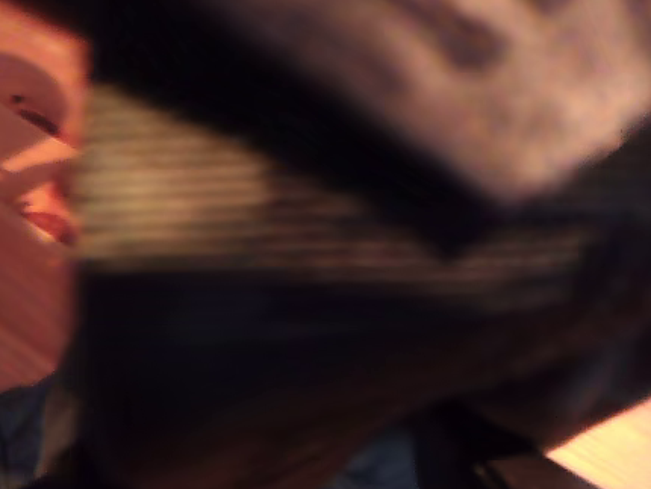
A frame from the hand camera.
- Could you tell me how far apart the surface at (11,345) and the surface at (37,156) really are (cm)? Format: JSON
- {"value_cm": 11.3}
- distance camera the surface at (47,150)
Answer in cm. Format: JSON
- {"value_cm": 36.2}
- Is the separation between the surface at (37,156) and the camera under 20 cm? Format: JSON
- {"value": false}
